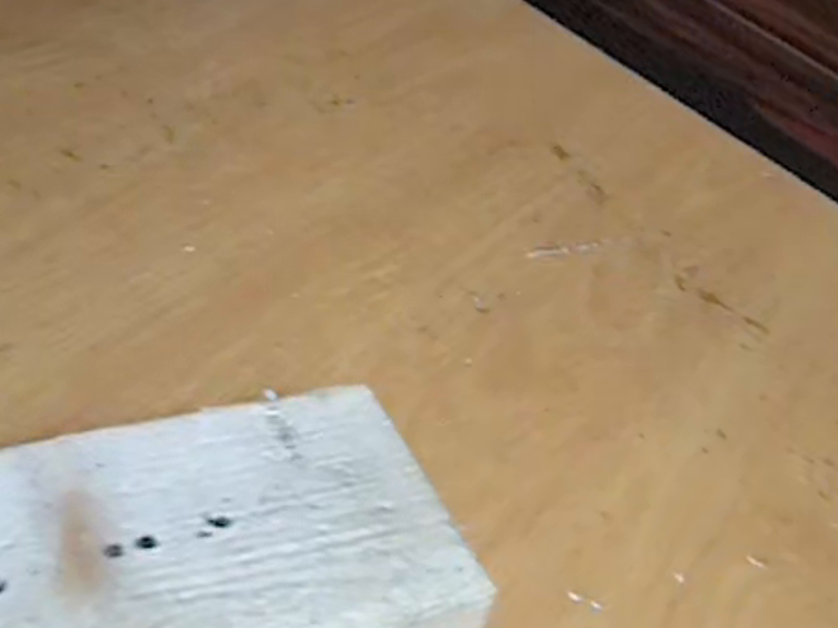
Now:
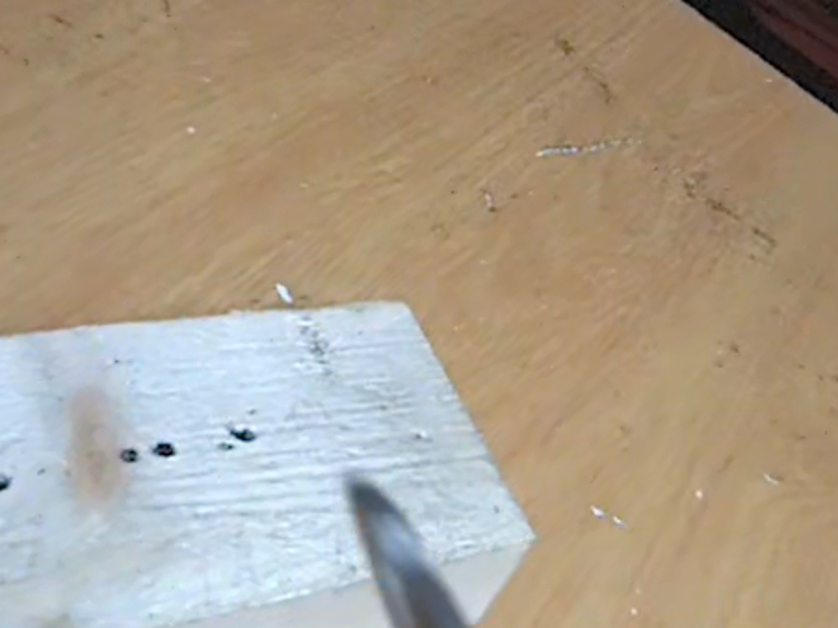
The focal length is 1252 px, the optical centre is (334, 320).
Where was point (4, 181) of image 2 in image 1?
[10, 304]
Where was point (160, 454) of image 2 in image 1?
[143, 546]
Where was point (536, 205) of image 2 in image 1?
[524, 305]
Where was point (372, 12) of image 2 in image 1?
[369, 130]
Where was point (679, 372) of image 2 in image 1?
[664, 461]
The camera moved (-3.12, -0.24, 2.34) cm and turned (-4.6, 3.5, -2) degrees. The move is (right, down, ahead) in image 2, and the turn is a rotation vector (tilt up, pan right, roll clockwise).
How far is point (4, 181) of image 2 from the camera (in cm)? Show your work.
In image 1: (10, 304)
Lens distortion: small
Without the rotation = (10, 304) rotated by (4.6, -3.5, 2) degrees = (-72, 189)
Shift in x = -72 − 4 = -76 px
Pixels from centre = -72 − 334 = -406 px
Depth = (focal length × move right − pixels from centre × move ahead) / shift = (1252 × (-3.12) − (-406) × 2.34) / (-76) = (-3906.24 − (-950.04)) / (-76) = -2956.2 / (-76) = 38.9 cm
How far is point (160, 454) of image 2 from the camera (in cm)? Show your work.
In image 1: (143, 546)
Lens distortion: small, but non-square pixels can throw off triangulation
Depth ≈ 28.8 cm
